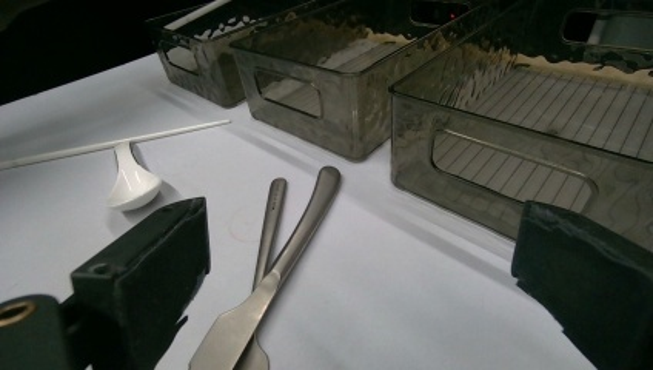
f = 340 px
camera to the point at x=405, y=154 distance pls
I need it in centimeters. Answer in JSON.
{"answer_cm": 22.3}
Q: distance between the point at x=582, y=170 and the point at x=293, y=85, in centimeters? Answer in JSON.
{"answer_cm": 30.6}
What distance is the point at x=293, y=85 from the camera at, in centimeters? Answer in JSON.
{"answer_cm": 39.1}
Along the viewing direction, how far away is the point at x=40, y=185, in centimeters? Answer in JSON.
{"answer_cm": 30.6}
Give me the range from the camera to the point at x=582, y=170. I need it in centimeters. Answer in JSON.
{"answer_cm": 15.2}
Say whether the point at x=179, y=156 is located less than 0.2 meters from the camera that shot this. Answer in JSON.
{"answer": false}
